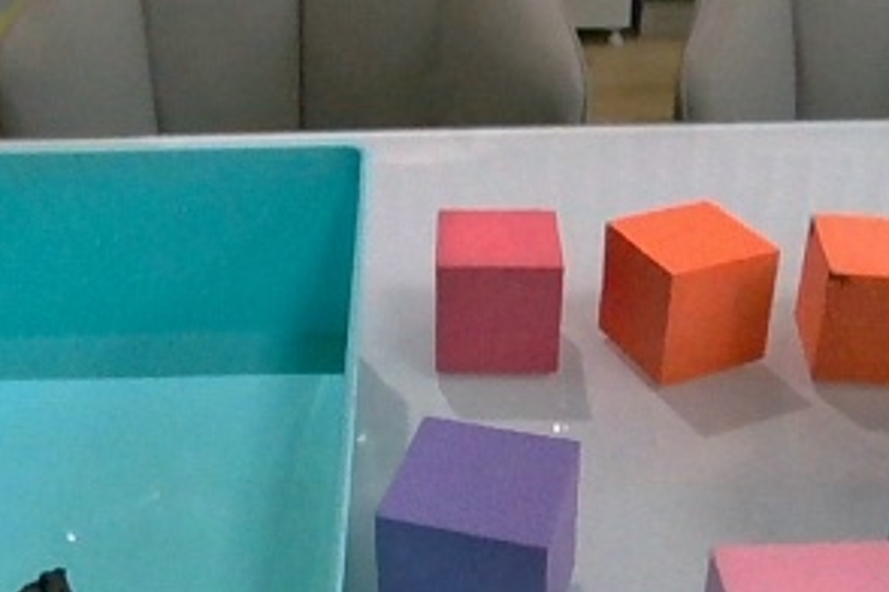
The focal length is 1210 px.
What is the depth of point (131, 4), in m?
1.011
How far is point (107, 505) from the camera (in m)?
0.500
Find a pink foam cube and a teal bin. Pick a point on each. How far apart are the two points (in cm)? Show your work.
Pink foam cube: at (500, 258), depth ~ 55.4 cm
Teal bin: at (1, 366), depth ~ 58.7 cm
Offset in the image plane ~ 24.6 cm
Depth offset = 58.7 - 55.4 = 3.3 cm
Total distance = sqrt(offset in the image plane**2 + depth offset**2) = sqrt(24.6**2 + 3.3**2) = 24.8 cm
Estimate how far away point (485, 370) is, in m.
0.578
